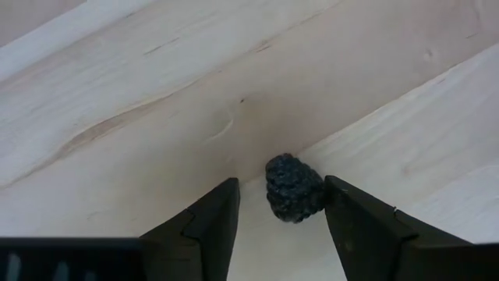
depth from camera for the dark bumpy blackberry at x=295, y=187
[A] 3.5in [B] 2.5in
[A] 3.5in
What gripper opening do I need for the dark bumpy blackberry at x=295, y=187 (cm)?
2.2cm.
